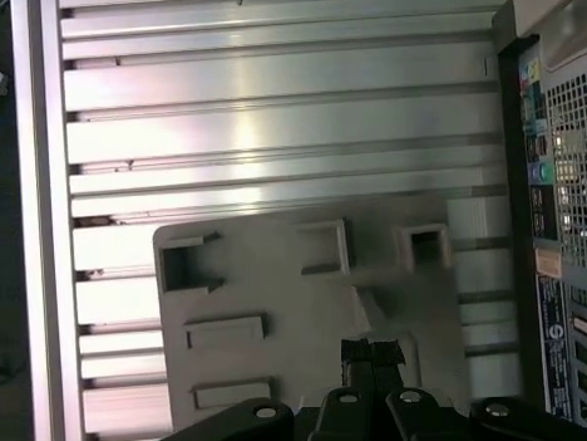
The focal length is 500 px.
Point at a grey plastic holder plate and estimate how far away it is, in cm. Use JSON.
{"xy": [264, 292], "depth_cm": 36.1}
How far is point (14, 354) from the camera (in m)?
1.169
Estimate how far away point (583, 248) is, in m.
0.287
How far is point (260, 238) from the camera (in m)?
0.364
